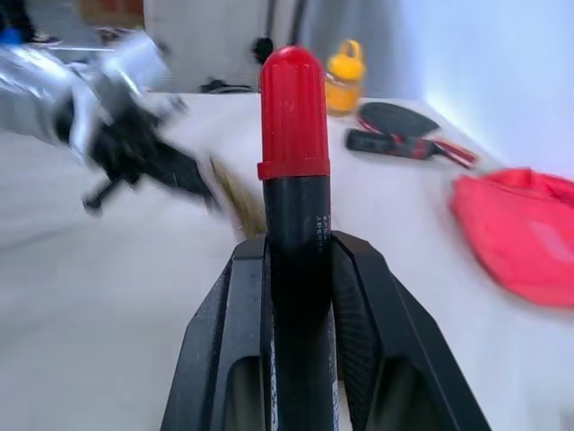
what is distance of the marker at (x=294, y=135) to the camera
Use inches. Tell me briefly.

Depth: 4 inches.

Looking from the camera, how much further away is the spot at pixel (x=464, y=173) than the spot at pixel (x=45, y=130)? Use inches. Answer in a sentence.

The gap is 12 inches.

Tell me how far it is between the spot at pixel (x=284, y=219) and the spot at pixel (x=45, y=130). Use inches. Tell me briefly.

roughly 10 inches

How far away from the viewer does the spot at pixel (x=318, y=343) sit? Use inches. Answer in a sentence.

Its depth is about 4 inches.

Find the distance between the spot at pixel (x=284, y=219) and the camera. Use inches. Tell me briefly.

Depth: 4 inches.

